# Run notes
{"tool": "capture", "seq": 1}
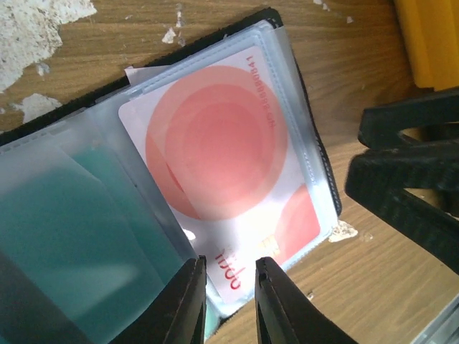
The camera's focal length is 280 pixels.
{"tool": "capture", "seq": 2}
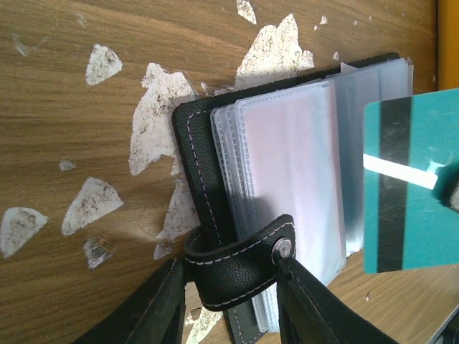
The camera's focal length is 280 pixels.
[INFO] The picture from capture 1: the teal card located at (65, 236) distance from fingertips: 0.05 m
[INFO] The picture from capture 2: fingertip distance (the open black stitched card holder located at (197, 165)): 0.04 m
